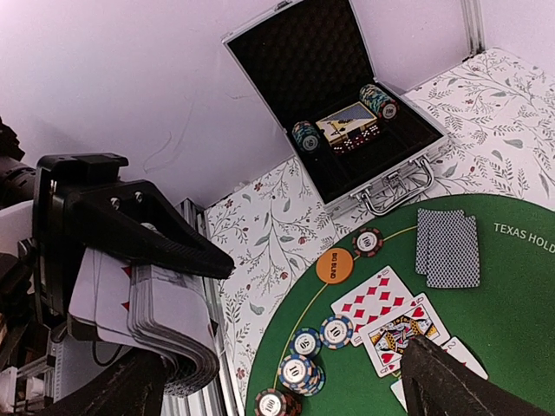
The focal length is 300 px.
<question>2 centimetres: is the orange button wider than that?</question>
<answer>Yes.</answer>
